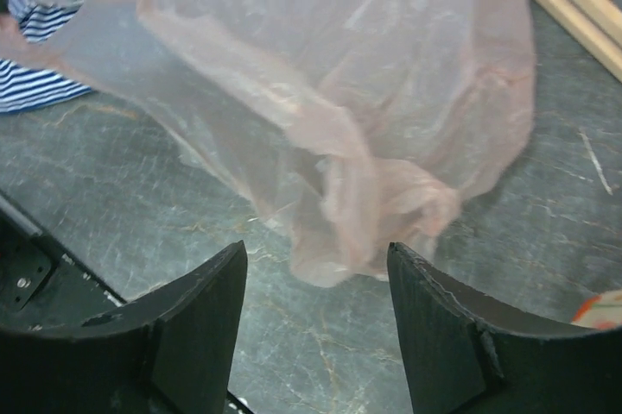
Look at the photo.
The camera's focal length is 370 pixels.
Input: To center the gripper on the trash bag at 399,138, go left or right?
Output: I'm going with right.
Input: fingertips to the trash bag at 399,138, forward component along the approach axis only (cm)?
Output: About 20.0 centimeters.
